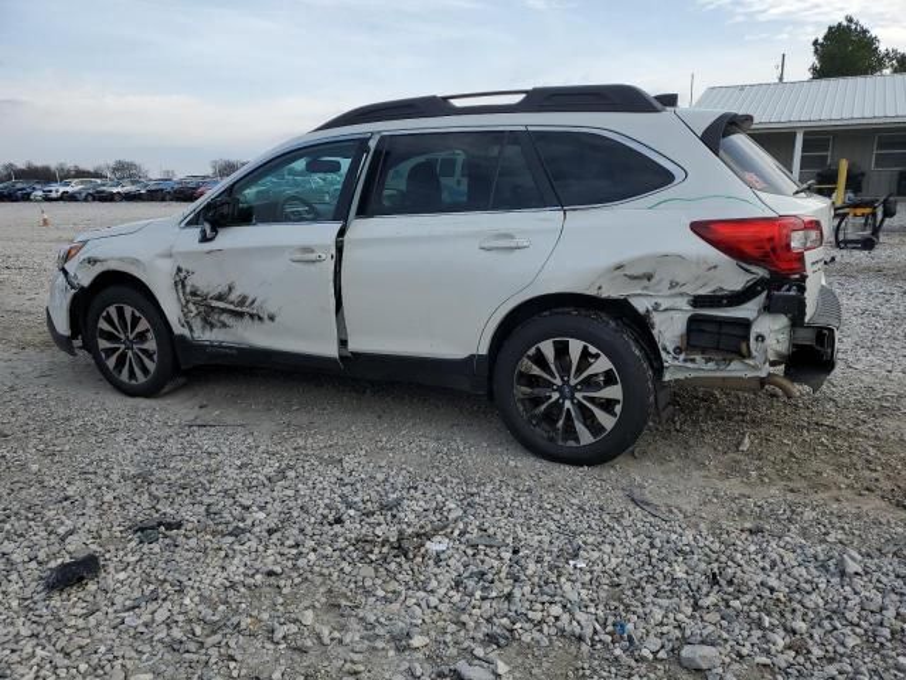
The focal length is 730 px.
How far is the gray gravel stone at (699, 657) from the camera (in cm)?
246.5
